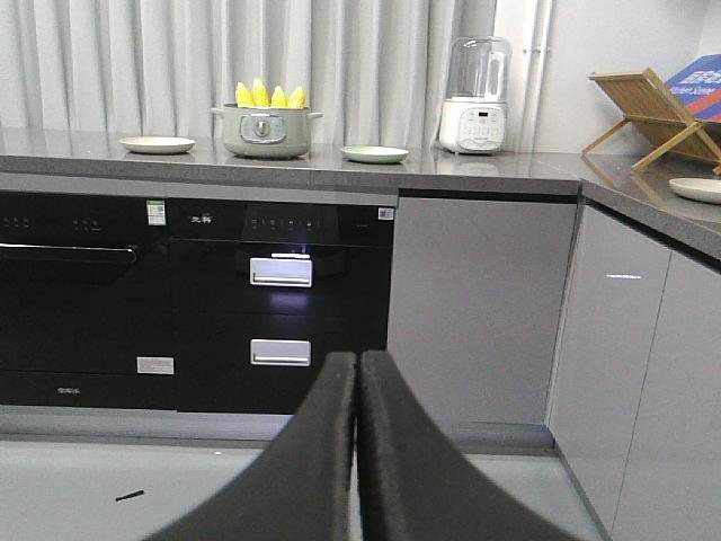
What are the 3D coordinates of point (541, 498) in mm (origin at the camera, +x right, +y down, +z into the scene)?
(464, 642, 1474)

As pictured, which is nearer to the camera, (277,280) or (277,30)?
(277,280)

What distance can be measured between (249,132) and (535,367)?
102.4 centimetres

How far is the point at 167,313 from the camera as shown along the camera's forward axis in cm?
152.1

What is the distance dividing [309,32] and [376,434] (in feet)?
6.48

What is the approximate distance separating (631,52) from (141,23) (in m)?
1.67

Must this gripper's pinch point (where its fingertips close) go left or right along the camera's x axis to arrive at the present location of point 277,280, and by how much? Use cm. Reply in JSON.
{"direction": "left", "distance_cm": 23.1}

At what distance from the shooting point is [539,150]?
2.03 meters

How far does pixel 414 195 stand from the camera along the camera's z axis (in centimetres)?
143.3

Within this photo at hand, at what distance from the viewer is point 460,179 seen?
4.649ft

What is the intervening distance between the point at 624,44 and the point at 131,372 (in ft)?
6.22

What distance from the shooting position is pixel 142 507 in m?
1.40

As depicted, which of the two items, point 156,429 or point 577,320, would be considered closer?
point 577,320

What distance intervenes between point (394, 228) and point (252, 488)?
55.05 inches

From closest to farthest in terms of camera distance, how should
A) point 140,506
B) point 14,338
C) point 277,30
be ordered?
1. point 140,506
2. point 14,338
3. point 277,30

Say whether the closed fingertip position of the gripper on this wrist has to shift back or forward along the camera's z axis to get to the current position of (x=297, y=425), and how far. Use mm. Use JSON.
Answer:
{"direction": "back", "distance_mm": 34}

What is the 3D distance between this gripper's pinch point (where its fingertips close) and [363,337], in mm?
1451

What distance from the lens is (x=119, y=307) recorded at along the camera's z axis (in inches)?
59.43

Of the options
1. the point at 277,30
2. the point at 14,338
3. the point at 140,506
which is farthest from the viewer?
the point at 277,30

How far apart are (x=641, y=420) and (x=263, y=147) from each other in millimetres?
1079

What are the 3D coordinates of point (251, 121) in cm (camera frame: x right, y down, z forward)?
(-29.2, -34.6, 146.0)

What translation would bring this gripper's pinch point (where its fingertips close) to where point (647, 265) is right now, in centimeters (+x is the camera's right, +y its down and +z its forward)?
(55.2, -0.7, 97.8)

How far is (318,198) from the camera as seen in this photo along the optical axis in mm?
1436

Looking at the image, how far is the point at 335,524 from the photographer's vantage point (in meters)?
0.06

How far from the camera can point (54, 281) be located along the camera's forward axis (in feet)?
4.86

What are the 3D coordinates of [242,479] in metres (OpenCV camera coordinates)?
(-0.015, 0.029, 0.071)

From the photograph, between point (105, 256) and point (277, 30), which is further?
point (277, 30)
